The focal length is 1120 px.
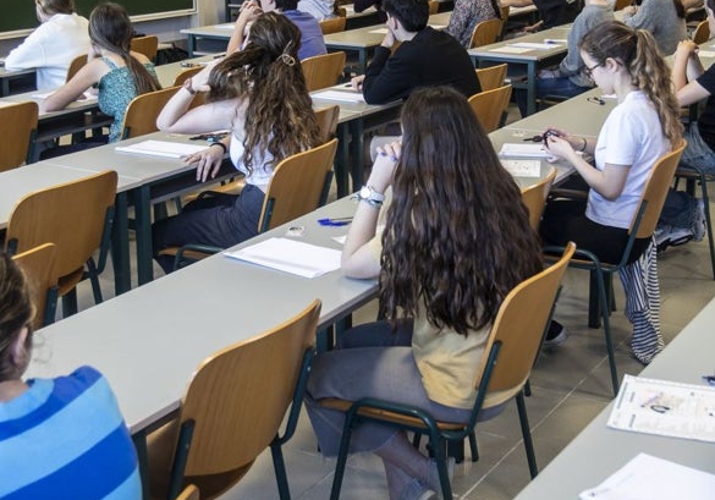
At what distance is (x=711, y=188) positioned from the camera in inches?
267

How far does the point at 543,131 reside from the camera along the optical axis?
467 centimetres

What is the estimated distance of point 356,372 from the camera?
9.33ft

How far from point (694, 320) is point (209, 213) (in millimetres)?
2009

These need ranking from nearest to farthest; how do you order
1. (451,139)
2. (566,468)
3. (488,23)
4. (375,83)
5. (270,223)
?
(566,468)
(451,139)
(270,223)
(375,83)
(488,23)

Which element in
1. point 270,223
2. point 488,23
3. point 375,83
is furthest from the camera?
point 488,23

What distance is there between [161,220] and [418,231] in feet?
6.20

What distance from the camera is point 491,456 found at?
138 inches

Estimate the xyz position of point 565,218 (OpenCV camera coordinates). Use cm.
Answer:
(76, -12, 415)

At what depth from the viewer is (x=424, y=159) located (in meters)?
2.62

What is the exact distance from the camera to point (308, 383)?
9.50 ft

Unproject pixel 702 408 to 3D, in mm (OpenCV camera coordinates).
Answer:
(649, 297, 2196)

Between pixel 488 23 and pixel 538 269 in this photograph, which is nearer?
pixel 538 269

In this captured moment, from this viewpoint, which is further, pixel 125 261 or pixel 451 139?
pixel 125 261

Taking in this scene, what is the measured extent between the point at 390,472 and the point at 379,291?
0.56 m

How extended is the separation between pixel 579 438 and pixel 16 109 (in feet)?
10.9

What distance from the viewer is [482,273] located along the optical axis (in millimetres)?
2640

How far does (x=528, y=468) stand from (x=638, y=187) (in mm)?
1192

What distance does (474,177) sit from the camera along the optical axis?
2634 mm

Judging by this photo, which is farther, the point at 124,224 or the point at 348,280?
the point at 124,224

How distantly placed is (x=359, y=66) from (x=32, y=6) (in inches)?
121

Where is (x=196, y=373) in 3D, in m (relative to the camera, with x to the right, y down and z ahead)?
(-0.31, 0.23, 2.11)

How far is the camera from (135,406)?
85.2 inches
